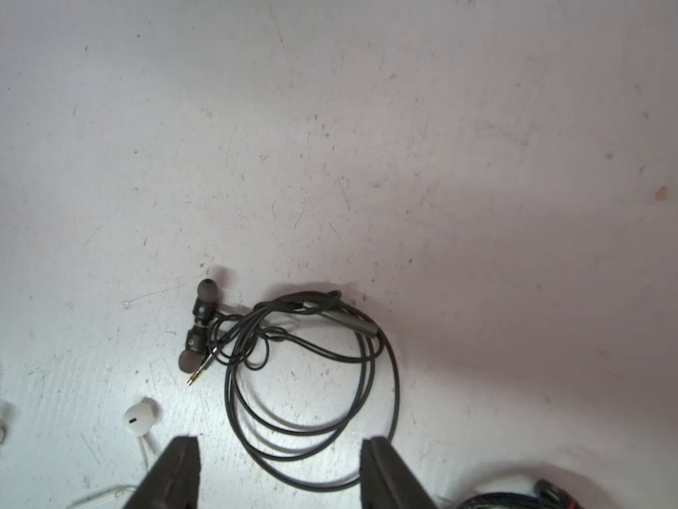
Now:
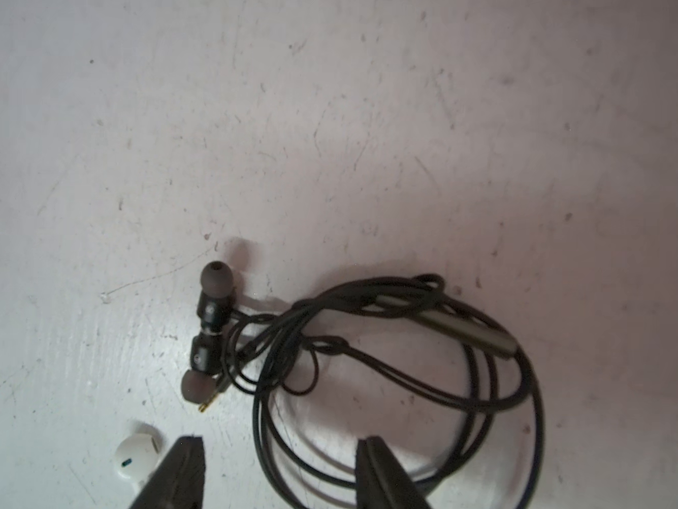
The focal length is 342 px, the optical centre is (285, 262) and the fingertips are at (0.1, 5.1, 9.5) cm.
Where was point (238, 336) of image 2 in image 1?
[217, 330]
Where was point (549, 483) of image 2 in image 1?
[407, 425]
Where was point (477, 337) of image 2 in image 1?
[359, 326]
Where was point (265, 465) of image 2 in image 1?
[231, 422]
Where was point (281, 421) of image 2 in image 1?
[244, 390]
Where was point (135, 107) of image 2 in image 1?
[161, 181]
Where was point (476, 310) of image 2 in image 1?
[362, 313]
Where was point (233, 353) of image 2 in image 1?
[215, 340]
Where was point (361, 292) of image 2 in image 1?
[294, 299]
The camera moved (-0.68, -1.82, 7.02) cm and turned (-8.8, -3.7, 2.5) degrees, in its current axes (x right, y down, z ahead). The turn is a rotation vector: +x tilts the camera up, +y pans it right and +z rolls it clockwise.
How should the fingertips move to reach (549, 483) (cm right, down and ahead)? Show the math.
In image 1: (407, 425)
Lens distortion: small
Corrected for the turn = (407, 425) rotated by (8.8, 3.7, -2.5) degrees = (430, 362)
Shift in y = 362 - 483 = -121 px
Pixels from centre = 362 - 262 = 100 px
Depth = (focal length × move down - pixels from centre × move ahead) / shift = (342 × (-1.82) - 100 × 7.02) / (-121) = (-622.44 - 702) / (-121) = -1324.44 / (-121) = 10.9 cm
Right of the camera ≈ 8.5 cm
Down from the camera ≈ 6.6 cm
From the fingertips = (right, down, depth) - fingertips = (8.5, 6.6, 10.9) - (0.1, 5.1, 9.5) = (8.4, 1.5, 1.4) cm
Between the fingers? no
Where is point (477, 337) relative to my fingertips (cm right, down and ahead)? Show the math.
In image 1: (359, 326)
Lens distortion: small
Corrected for the turn = (359, 326) rotated by (8.8, 3.7, -2.5) degrees = (383, 270)
Shift in x = 383 - 477 = -94 px
Pixels from centre = 383 - 285 = 98 px
Depth = (focal length × move right - pixels from centre × move ahead) / shift = (342 × (-0.68) - 98 × 7.02) / (-94) = (-232.56 - 687.96) / (-94) = -920.52 / (-94) = 9.8 cm
Right of the camera = (x - centre x) × depth / focal length = (477 - 285) × 9.8 / 342 = 5.5 cm
Down from the camera = (y - centre y) × depth / focal length = (337 - 262) × 9.8 / 342 = 2.1 cm
From the fingertips = (right, down, depth) - fingertips = (5.5, 2.1, 9.8) - (0.1, 5.1, 9.5) = (5.4, -3.0, 0.3) cm
Between the fingers? no
